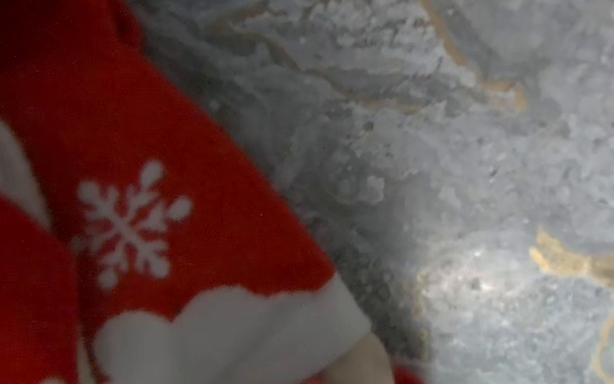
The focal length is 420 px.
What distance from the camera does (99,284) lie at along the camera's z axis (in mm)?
86

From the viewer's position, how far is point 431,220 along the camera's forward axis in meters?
0.091

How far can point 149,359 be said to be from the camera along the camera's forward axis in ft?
0.304

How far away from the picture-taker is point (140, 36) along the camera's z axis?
0.261 feet

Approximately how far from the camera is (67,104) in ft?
0.248

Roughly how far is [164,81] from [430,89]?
0.050 m

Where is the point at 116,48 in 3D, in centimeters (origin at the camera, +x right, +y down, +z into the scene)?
(-3.2, -2.3, 7.5)

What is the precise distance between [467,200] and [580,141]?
26 mm

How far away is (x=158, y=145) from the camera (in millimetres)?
79

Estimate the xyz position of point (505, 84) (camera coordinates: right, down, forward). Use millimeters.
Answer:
(40, -20, 83)

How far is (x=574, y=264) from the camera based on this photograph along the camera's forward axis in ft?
0.308

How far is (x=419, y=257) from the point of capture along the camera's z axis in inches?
3.68

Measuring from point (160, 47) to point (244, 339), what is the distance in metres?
0.057

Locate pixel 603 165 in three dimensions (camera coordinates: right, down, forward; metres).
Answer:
(0.064, -0.005, 0.087)

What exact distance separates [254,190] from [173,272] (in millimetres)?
23

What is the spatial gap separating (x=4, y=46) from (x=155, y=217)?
0.035 meters

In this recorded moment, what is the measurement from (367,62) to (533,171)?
4.2 cm

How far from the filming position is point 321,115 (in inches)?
3.34
